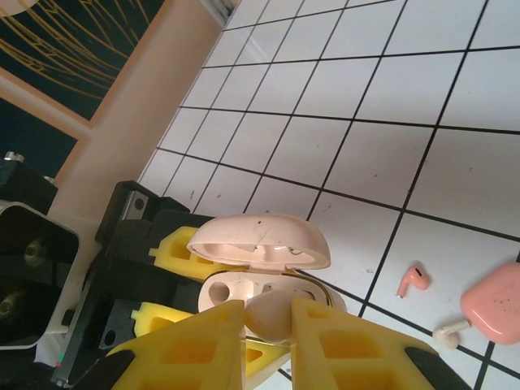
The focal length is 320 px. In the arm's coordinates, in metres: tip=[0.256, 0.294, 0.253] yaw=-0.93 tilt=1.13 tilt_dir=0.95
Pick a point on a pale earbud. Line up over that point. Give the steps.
Pale earbud: at (451, 329)
Where the gripper would land: (266, 316)
Gap right in the picture ≈ 0.027 m
Gap up in the picture ≈ 0.027 m (as if seen from straight overhead; perspective puts the point's pixel below the landing spot)
Picture right, in the arm's axes = (cos(yaw), sin(yaw)) = (cos(-0.93), sin(-0.93)) = (0.598, -0.802)
Picture up, in the arm's axes = (-sin(yaw), cos(yaw)) = (0.802, 0.598)
Move = gap right × picture right + gap up × picture up = 0.027 × (0.598, -0.802) + 0.027 × (0.802, 0.598) = (0.038, -0.006) m
Target = tip + move = (0.256, 0.294) + (0.038, -0.006) = (0.294, 0.288) m
Distance to move = √(0.038² + (-0.006)²) = 0.038 m
Lined up before the move (within 0.02 m)? 0.038 ≥ 0.02, so no
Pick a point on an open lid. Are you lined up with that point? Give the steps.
Open lid: at (260, 240)
Where the gripper would land: (266, 316)
Gap right in the picture ≈ 0.002 m
Gap up in the picture ≈ 0.021 m
Picture right, in the arm's axes = (cos(yaw), sin(yaw)) = (cos(-0.93), sin(-0.93)) = (0.598, -0.802)
Picture up, in the arm's axes = (-sin(yaw), cos(yaw)) = (0.802, 0.598)
Move = gap right × picture right + gap up × picture up = 0.002 × (0.598, -0.802) + 0.021 × (0.802, 0.598) = (0.018, 0.011) m
Target = tip + move = (0.256, 0.294) + (0.018, 0.011) = (0.274, 0.305) m
Distance to move = √(0.018² + 0.011²) = 0.021 m
Lined up (within 0.02 m)? 0.021 ≥ 0.02, so no
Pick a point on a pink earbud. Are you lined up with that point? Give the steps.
Pink earbud: at (414, 279)
Where the gripper would land: (266, 316)
Gap right in the picture ≈ 0.011 m
Gap up in the picture ≈ 0.070 m
Picture right, in the arm's axes = (cos(yaw), sin(yaw)) = (cos(-0.93), sin(-0.93)) = (0.598, -0.802)
Picture up, in the arm's axes = (-sin(yaw), cos(yaw)) = (0.802, 0.598)
Move = gap right × picture right + gap up × picture up = 0.011 × (0.598, -0.802) + 0.070 × (0.802, 0.598) = (0.063, 0.033) m
Target = tip + move = (0.256, 0.294) + (0.063, 0.033) = (0.319, 0.327) m
Distance to move = √(0.063² + 0.033²) = 0.071 m
Lined up (within 0.02 m)? 0.071 ≥ 0.02, so no
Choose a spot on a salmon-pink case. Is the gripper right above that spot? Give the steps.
Salmon-pink case: at (495, 307)
Where the gripper would land: (266, 316)
Gap right in the picture ≈ 0.061 m
Gap up in the picture ≈ 0.037 m
Picture right, in the arm's axes = (cos(yaw), sin(yaw)) = (cos(-0.93), sin(-0.93)) = (0.598, -0.802)
Picture up, in the arm's axes = (-sin(yaw), cos(yaw)) = (0.802, 0.598)
Move = gap right × picture right + gap up × picture up = 0.061 × (0.598, -0.802) + 0.037 × (0.802, 0.598) = (0.066, -0.027) m
Target = tip + move = (0.256, 0.294) + (0.066, -0.027) = (0.322, 0.267) m
Distance to move = √(0.066² + (-0.027)²) = 0.071 m
Lined up (within 0.02 m)? 0.071 ≥ 0.02, so no
